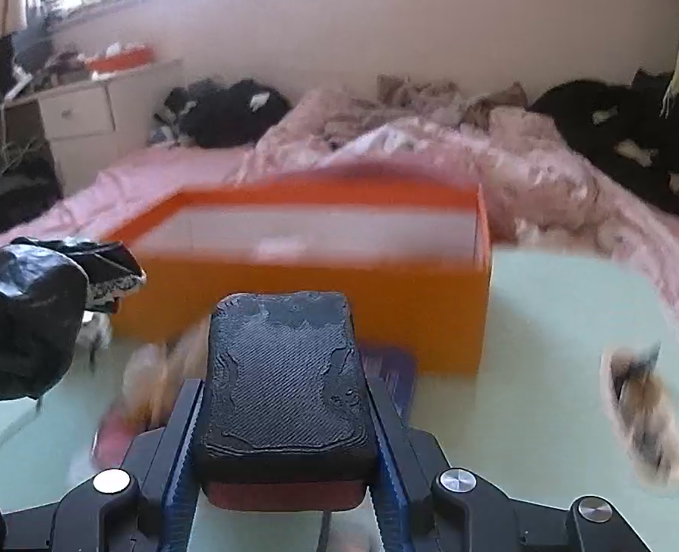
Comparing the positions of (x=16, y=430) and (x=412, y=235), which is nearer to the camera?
(x=16, y=430)

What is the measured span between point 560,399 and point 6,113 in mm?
2142

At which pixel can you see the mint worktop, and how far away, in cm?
(548,333), 26.2 cm

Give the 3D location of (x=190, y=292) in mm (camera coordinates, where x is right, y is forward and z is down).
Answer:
(-82, 250, 9)

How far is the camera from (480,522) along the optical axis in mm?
66

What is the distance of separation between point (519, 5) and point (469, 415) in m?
1.37

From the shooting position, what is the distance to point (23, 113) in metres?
1.54

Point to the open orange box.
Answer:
(321, 280)

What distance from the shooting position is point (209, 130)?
1.45 m

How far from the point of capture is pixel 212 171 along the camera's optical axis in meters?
1.23

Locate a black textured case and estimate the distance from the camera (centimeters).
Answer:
(286, 379), 10.0 centimeters

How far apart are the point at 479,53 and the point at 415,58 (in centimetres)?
20.5

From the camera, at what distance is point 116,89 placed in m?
1.34

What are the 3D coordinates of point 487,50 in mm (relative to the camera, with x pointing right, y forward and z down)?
(465, 1256, -674)

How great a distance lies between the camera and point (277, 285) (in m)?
0.23

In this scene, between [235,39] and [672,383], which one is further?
[235,39]

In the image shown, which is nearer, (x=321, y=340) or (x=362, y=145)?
(x=321, y=340)

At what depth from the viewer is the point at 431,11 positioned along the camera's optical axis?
125.5cm

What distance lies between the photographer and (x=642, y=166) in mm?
1001

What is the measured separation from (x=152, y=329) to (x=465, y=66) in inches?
52.24
